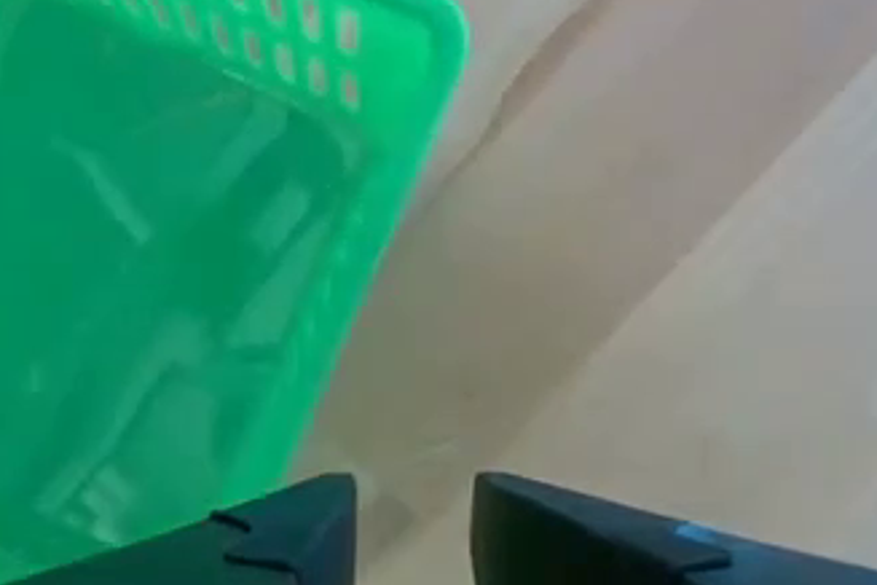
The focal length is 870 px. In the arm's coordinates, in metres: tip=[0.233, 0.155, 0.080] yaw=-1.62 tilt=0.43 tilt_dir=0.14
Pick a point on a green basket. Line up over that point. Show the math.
Green basket: at (76, 95)
Where the gripper would land: (416, 477)
Offset right in the picture ≈ -0.074 m
Offset up in the picture ≈ 0.084 m
Picture right, in the arm's axes = (cos(yaw), sin(yaw)) = (cos(-1.62), sin(-1.62)) = (-0.049, -0.999)
Picture up, in the arm's axes = (-sin(yaw), cos(yaw)) = (0.999, -0.049)
Move = offset right * picture right + offset up * picture up = -0.074 * (-0.049, -0.999) + 0.084 * (0.999, -0.049) = (0.088, 0.070) m
Target = tip + move = (0.233, 0.155) + (0.088, 0.070) = (0.321, 0.225) m
Distance to move = sqrt(0.088^2 + 0.070^2) = 0.112 m
Already lined up (within 0.02 m)? 0.112 >= 0.02, so no
